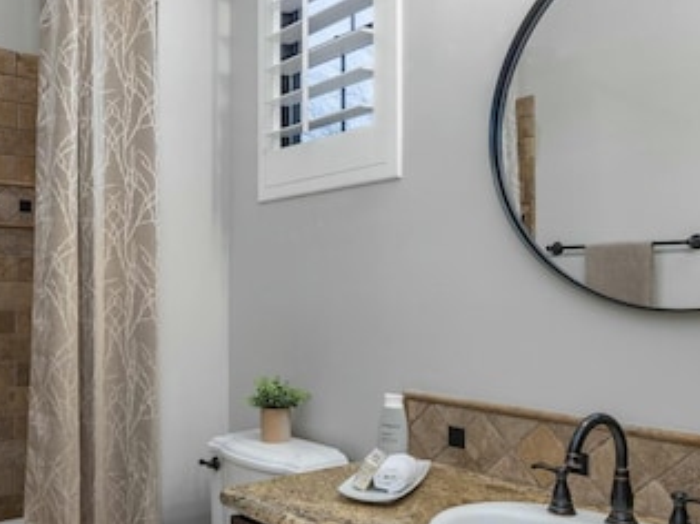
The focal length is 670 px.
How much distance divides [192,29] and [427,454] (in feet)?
5.27

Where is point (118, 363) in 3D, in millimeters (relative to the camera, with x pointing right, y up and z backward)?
(-730, -318, -2024)

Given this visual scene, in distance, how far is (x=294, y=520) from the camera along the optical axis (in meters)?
1.19

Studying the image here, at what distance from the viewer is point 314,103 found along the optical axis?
6.68ft

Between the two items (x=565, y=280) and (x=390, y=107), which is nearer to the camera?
(x=565, y=280)

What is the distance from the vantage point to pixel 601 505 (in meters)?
1.36

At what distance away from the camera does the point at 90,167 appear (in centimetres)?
197

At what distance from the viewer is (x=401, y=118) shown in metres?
1.79

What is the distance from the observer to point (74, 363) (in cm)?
188

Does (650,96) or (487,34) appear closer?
(650,96)

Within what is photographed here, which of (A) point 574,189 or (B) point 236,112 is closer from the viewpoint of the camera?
(A) point 574,189

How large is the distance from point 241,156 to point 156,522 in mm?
1248

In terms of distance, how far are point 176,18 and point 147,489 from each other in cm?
157

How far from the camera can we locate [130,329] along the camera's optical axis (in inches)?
80.6

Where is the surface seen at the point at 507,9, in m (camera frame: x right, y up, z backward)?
(0.34, 0.56, -1.61)

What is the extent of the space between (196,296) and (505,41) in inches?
49.2

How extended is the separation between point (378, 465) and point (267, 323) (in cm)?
87

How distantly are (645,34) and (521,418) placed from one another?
795 mm

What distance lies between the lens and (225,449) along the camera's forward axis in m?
1.85

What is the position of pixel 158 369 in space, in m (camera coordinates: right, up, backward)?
(-0.62, -0.35, -2.09)

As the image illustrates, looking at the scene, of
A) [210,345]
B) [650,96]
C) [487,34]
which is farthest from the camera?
[210,345]

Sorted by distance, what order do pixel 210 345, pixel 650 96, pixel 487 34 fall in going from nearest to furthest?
pixel 650 96, pixel 487 34, pixel 210 345

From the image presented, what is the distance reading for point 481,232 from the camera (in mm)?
1620
